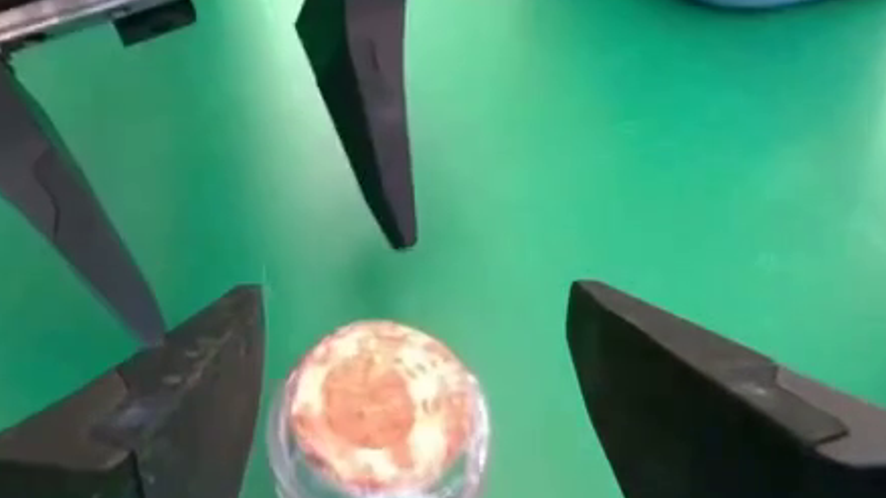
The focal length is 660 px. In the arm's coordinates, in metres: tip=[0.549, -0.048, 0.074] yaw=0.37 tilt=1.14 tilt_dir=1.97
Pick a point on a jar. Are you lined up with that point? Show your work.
Jar: pixel (379, 432)
Where the gripper would land if lowered vertically: (411, 336)
Offset right in the image: about -0.007 m
Offset up in the image: about -0.017 m
Image right, in the arm's axes = (cos(yaw), sin(yaw)) = (cos(0.37), sin(0.37)) = (0.932, 0.362)
Image up, in the arm's axes = (-sin(yaw), cos(yaw)) = (-0.362, 0.932)
Move = offset right * image right + offset up * image up = -0.007 * (0.932, 0.362) + (-0.017) * (-0.362, 0.932) = (0.000, -0.018) m
Goal = tip + move = (0.549, -0.048) + (0.000, -0.018) = (0.549, -0.066) m
Distance to move = sqrt(0.000^2 + (-0.018)^2) = 0.018 m
Lined up (within 0.02 m)? 0.018 < 0.02, so yes
